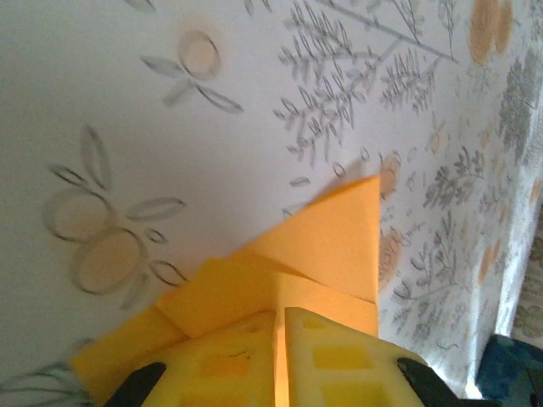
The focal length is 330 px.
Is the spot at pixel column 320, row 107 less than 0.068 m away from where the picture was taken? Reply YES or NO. NO.
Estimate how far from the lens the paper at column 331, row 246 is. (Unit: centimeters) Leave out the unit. 11.0
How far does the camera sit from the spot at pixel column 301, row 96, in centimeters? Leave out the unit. 8.7
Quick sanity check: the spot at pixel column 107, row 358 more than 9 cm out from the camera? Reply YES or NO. NO.
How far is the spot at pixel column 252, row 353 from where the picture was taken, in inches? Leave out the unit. 2.7
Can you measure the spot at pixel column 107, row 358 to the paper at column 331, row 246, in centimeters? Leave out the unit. 7.1
